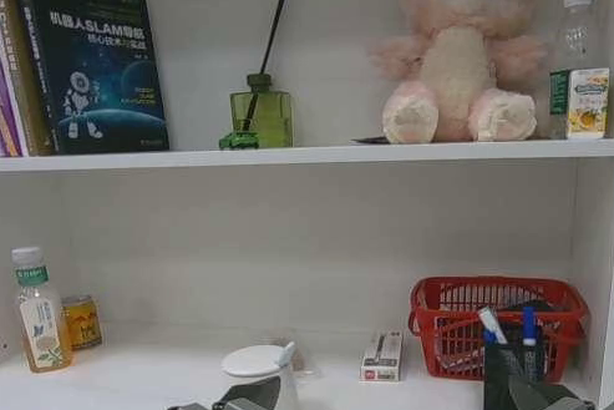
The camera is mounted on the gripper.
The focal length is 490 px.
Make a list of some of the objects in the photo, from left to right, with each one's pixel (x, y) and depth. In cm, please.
- plastic tea bottle: [45, 333], 78.4 cm
- yellow can: [80, 312], 86.2 cm
- green glass diffuser bottle: [264, 112], 80.5 cm
- small white box: [381, 362], 75.0 cm
- red plastic basket: [443, 310], 69.2 cm
- yellow juice carton: [588, 92], 56.9 cm

